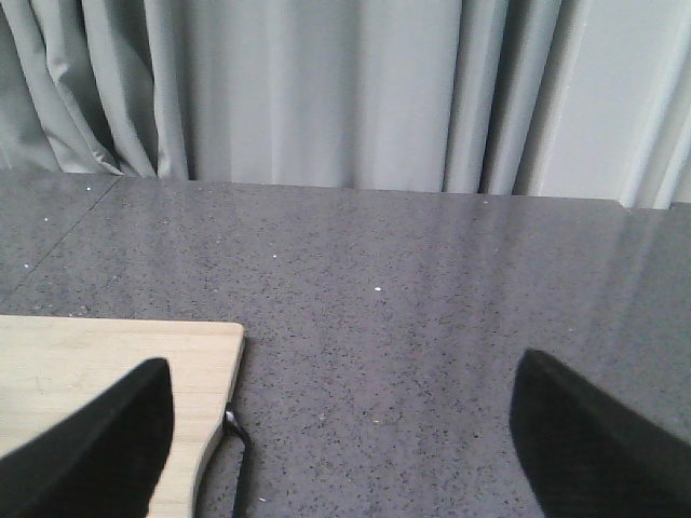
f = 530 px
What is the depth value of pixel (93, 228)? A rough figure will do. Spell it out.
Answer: Five hundred eighty-five millimetres
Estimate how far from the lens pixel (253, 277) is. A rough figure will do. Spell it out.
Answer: Five hundred eighteen millimetres
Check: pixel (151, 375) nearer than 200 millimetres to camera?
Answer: Yes
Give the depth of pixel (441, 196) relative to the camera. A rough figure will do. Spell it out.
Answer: Seven hundred seventeen millimetres
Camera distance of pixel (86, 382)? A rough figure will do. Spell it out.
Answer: Three hundred sixty-one millimetres
